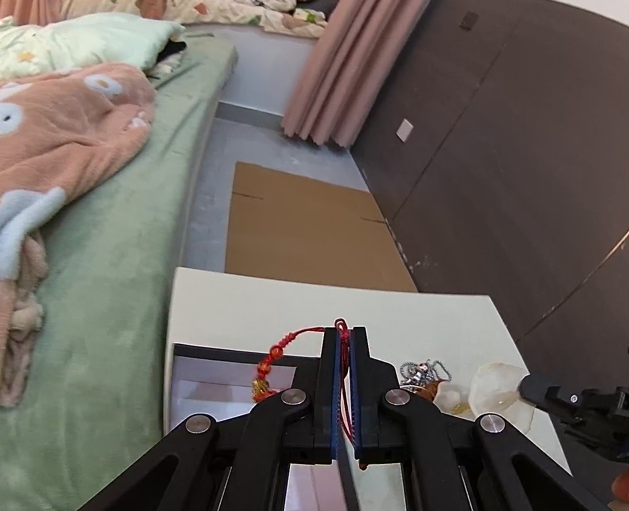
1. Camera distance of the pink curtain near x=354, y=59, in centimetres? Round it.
124 centimetres
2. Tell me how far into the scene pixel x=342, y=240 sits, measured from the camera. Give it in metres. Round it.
1.13 metres
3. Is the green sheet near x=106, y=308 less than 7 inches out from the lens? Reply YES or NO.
NO
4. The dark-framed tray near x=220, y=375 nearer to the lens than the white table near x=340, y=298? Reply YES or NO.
YES
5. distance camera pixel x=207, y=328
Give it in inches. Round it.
10 inches
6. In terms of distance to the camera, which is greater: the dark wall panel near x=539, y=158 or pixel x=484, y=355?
the dark wall panel near x=539, y=158
